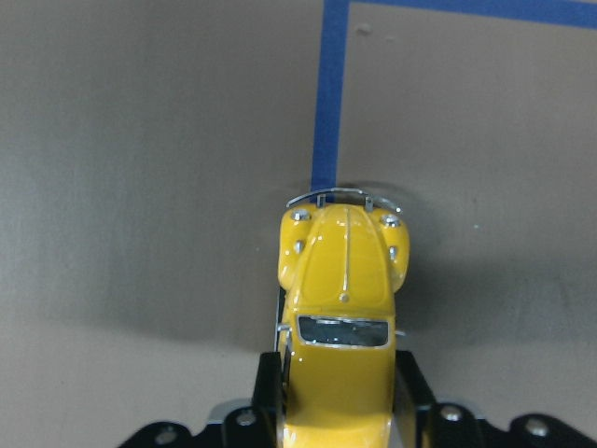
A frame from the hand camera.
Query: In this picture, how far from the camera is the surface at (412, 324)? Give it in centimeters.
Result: Approx. 18.4 centimeters.
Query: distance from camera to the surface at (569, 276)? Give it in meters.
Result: Approx. 0.185 meters.
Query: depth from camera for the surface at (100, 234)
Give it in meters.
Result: Approx. 0.174 meters.
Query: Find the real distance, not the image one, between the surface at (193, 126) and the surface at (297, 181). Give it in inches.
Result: Approx. 1.8 inches.
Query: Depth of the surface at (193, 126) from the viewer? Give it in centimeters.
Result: Approx. 17.1 centimeters.
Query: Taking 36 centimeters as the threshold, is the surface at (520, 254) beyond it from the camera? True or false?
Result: False.
